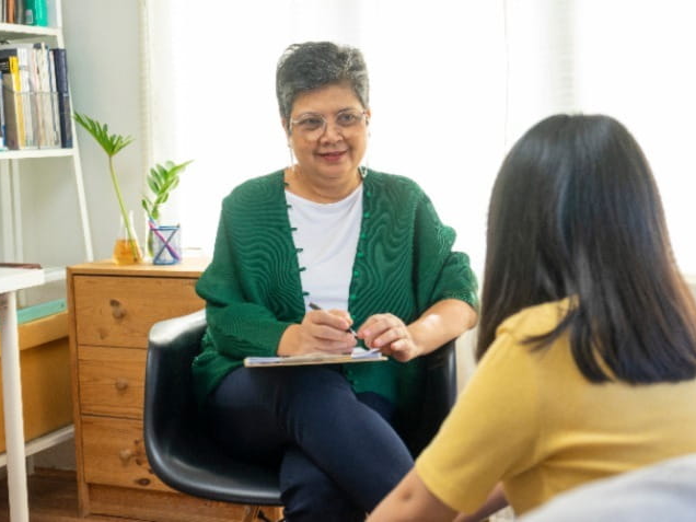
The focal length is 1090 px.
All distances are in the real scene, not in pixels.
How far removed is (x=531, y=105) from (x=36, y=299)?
5.50ft

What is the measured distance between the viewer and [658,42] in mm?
2415

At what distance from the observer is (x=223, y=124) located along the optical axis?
295 centimetres

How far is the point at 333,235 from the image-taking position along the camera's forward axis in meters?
2.11

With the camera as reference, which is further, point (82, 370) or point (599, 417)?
point (82, 370)

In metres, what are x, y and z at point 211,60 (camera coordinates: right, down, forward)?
(-0.37, -0.54, 2.96)

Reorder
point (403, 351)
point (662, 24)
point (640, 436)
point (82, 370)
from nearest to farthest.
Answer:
point (640, 436)
point (403, 351)
point (662, 24)
point (82, 370)

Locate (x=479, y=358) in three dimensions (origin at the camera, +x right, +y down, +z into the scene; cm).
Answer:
(15, 11, 125)

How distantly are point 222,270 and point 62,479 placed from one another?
4.76 ft

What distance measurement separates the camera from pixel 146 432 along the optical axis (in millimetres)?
1954

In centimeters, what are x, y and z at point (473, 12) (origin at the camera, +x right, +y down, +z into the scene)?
(30, -60, 262)

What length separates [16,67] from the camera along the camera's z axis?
289cm

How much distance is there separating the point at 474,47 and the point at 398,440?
122cm

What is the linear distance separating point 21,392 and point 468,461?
6.16 feet

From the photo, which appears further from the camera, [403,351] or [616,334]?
[403,351]

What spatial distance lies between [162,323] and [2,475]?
142 cm

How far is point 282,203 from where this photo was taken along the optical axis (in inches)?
83.5

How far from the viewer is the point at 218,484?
184 cm

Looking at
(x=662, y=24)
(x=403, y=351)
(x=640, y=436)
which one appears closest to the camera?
(x=640, y=436)

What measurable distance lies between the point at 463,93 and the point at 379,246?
2.36 ft

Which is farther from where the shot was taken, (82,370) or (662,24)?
(82,370)

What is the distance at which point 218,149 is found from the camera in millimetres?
2964

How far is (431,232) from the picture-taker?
2.11 meters
